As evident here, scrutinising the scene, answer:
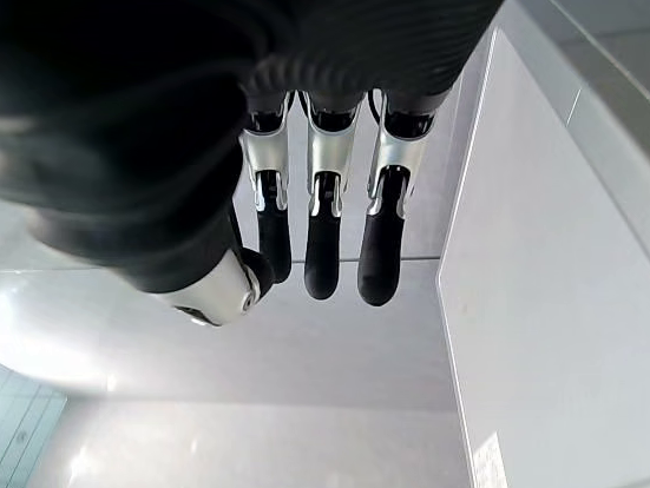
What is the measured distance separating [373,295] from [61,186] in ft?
0.342

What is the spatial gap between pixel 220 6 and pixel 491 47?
45.5 cm

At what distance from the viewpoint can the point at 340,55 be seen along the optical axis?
0.078 m

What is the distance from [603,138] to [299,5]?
0.253m

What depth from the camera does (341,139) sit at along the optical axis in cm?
14.2

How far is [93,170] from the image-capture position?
5.0cm

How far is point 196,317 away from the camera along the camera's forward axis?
87 mm

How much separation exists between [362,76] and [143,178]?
0.056 meters

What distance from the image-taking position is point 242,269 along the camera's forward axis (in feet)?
0.292

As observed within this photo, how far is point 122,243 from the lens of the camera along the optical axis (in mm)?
60

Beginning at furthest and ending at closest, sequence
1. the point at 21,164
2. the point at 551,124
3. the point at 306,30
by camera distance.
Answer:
the point at 551,124 > the point at 306,30 > the point at 21,164

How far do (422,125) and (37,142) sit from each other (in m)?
0.108

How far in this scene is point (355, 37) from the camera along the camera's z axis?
0.074 meters

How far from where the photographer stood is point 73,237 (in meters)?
0.059

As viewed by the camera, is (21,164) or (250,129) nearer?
(21,164)

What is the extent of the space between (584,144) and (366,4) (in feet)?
0.786

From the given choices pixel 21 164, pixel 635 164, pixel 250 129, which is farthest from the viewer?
pixel 635 164

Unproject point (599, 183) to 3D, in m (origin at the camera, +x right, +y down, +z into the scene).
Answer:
(0.160, -0.035, 0.230)

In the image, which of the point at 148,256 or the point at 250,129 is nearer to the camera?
the point at 148,256

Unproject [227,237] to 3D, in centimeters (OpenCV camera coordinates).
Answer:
(-2.0, -0.1, 7.6)

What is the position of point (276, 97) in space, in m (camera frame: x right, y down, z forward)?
(-0.014, -0.042, 0.112)

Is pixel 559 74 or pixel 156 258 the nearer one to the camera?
pixel 156 258

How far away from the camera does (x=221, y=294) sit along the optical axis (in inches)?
3.32
